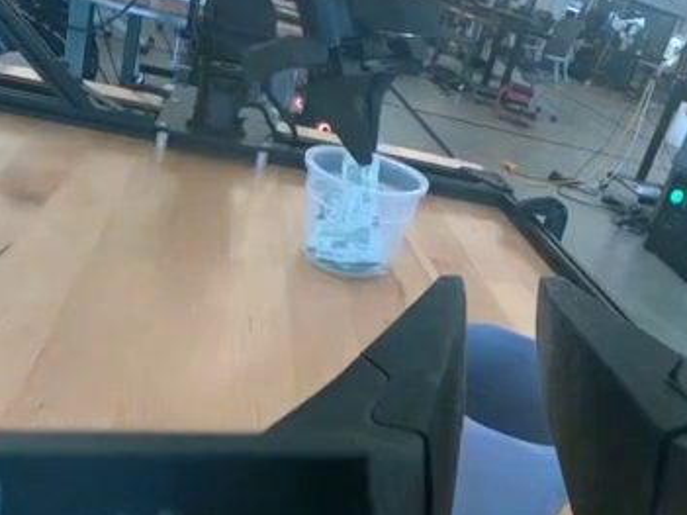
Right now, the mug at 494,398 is 8.5 inches from the gripper tips.
